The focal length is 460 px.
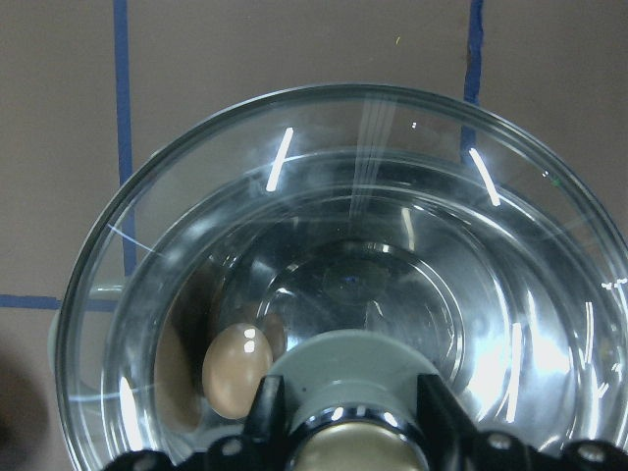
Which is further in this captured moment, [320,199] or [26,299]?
[26,299]

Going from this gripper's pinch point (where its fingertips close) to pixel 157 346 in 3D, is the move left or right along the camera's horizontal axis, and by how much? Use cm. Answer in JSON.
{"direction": "left", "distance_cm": 8.9}

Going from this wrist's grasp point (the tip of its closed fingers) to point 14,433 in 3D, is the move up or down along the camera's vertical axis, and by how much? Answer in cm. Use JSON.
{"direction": "down", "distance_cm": 10.6}

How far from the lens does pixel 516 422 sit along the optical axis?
0.252 m

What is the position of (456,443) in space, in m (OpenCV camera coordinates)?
(0.035, 0.051, 0.113)

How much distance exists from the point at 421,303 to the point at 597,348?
0.343 ft

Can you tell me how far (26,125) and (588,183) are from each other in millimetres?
402

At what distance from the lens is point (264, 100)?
7.70 inches

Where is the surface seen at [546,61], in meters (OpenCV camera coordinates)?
(0.152, -0.115, 0.301)

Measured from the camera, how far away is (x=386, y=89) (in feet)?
0.655

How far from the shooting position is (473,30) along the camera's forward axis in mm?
302

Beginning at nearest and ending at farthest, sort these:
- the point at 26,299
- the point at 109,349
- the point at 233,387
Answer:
the point at 109,349 → the point at 233,387 → the point at 26,299

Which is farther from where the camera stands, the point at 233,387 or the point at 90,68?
the point at 90,68

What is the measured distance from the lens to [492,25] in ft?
0.985

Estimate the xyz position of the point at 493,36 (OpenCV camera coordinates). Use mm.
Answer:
(117, -132, 301)

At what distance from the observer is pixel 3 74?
331 mm

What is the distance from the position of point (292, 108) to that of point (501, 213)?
0.348 feet

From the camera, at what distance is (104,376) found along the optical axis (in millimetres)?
206

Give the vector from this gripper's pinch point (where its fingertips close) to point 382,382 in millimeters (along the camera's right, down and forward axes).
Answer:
(9, -11, -15)

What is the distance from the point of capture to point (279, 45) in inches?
12.33

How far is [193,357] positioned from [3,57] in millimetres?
263

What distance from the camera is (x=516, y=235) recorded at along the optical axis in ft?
0.669

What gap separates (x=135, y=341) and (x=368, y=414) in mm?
132

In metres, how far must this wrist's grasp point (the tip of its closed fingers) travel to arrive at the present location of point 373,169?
0.097

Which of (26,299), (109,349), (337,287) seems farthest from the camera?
(26,299)

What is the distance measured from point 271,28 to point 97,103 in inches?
5.36

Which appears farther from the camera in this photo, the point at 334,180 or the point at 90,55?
the point at 90,55
